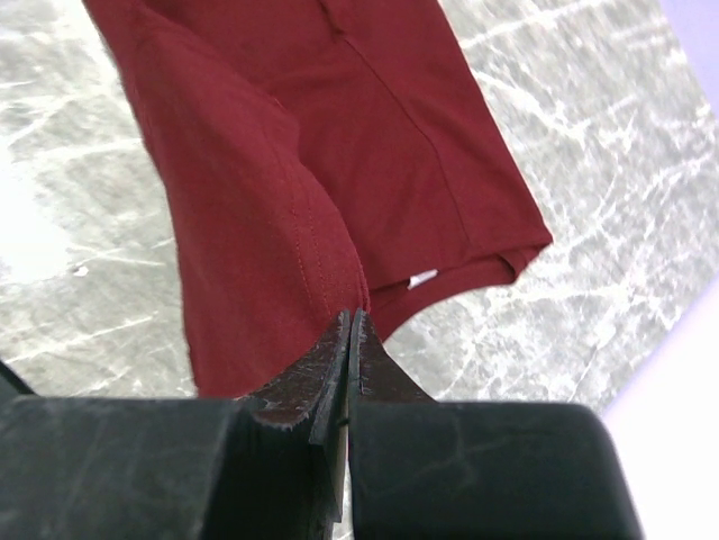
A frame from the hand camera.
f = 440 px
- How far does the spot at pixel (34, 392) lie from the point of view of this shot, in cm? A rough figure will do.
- approx. 30 centimetres
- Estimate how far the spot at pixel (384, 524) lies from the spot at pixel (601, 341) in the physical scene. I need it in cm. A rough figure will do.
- approx. 51 centimetres
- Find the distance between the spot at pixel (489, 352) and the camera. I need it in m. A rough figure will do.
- approx. 0.42 metres
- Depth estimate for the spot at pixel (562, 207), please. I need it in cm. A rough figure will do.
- approx. 45 centimetres
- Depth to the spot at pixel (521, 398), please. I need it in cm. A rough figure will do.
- approx. 43 centimetres
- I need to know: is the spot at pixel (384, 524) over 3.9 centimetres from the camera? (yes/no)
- no
